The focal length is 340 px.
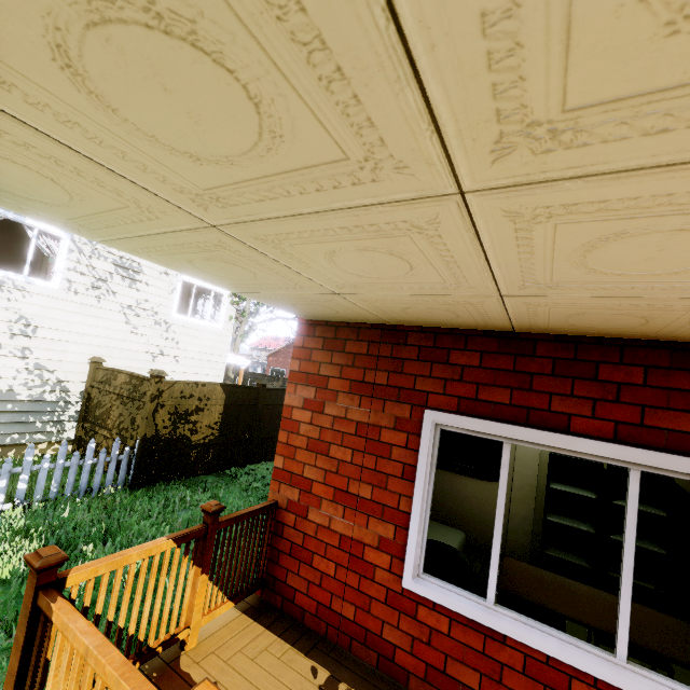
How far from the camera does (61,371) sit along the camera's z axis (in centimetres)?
863

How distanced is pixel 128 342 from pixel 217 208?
10436mm

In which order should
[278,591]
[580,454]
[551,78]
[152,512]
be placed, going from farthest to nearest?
[152,512]
[278,591]
[580,454]
[551,78]

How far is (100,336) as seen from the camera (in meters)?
9.31

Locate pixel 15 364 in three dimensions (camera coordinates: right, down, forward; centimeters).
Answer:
(-750, 45, 786)

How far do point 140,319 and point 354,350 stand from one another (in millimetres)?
9228

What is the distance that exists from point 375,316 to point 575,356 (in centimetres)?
147

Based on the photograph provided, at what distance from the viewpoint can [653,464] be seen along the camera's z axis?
212 cm

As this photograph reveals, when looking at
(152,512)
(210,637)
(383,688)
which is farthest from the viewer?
(152,512)

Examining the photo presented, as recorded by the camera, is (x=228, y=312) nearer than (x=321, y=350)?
No

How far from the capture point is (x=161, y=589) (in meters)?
2.46

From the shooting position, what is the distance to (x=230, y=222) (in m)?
1.37

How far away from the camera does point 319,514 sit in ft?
10.6

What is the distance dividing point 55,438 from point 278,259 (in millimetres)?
10132

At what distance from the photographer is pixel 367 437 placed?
122 inches

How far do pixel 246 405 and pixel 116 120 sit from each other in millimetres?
9657

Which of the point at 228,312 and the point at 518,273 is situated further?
the point at 228,312

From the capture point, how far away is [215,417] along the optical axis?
9023 mm

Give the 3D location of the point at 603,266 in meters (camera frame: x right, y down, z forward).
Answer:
(0.94, -0.28, 1.25)

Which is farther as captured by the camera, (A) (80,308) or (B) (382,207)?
(A) (80,308)

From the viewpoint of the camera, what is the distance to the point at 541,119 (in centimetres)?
65

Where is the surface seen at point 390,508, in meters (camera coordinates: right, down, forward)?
(0.39, 1.37, 2.90)

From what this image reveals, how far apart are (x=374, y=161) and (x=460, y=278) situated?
91 cm
